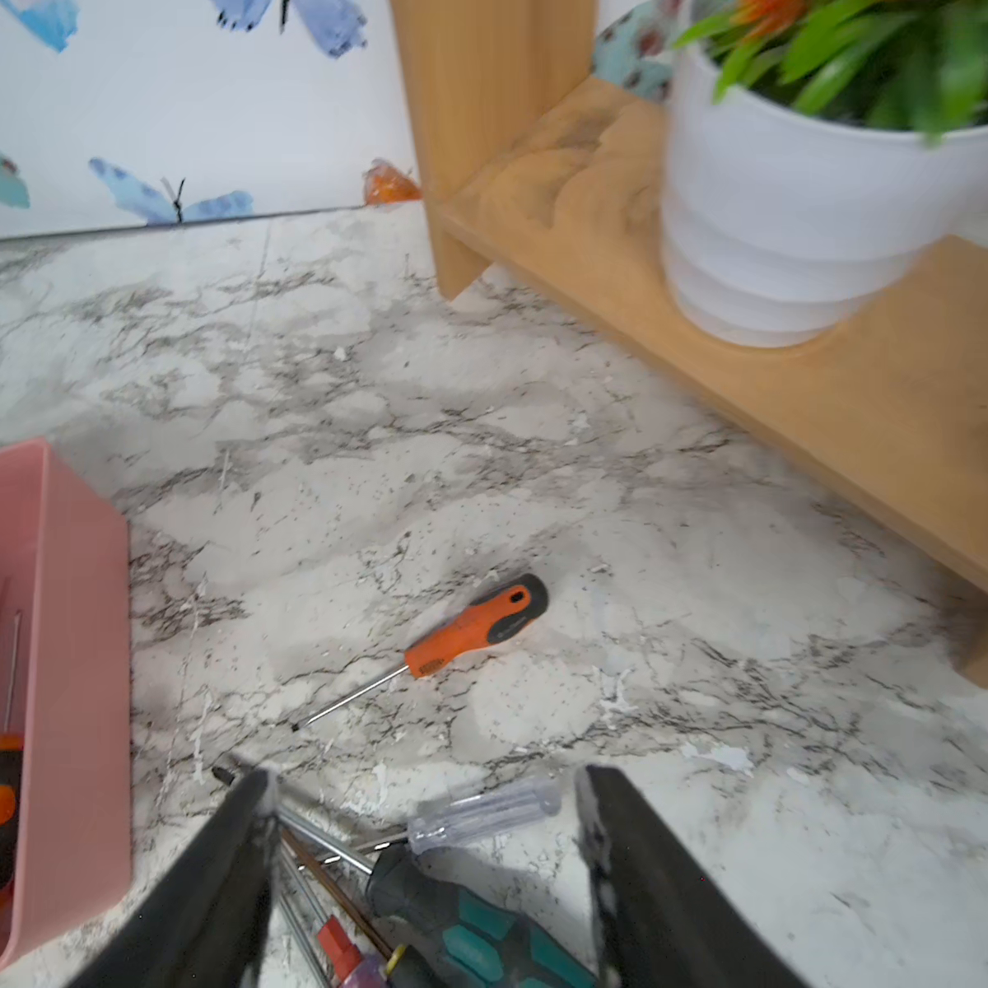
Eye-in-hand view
Could you work out how far sideways the hand has to go to line up with the lone orange screwdriver at [470, 634] (centimetres)? Spell it out.
Answer:
three centimetres to the right
how far do I still have to push forward to be even with the lone orange screwdriver at [470, 634]
[centimetres] Spell it out.
Answer:
seventeen centimetres
